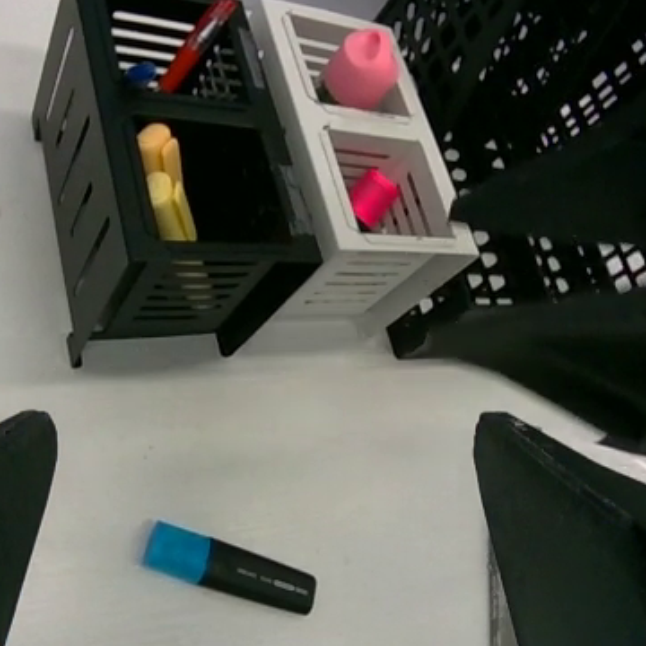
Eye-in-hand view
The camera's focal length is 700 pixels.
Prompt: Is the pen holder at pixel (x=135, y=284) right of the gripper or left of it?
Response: left

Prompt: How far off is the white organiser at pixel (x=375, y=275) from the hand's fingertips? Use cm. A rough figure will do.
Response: 31

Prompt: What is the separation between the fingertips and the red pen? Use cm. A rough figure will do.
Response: 33

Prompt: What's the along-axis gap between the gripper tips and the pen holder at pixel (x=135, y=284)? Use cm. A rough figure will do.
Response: 16

